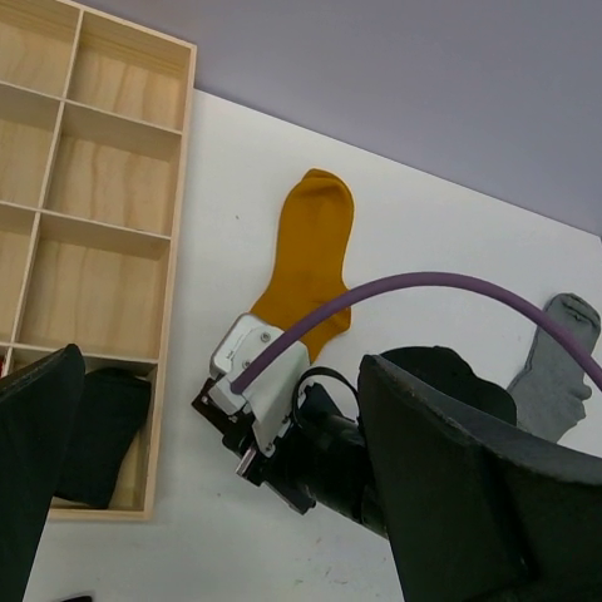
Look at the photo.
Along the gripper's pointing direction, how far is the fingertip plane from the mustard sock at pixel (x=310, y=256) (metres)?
0.290 metres more.
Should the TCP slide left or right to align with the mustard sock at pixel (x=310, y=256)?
From what I can see, right.
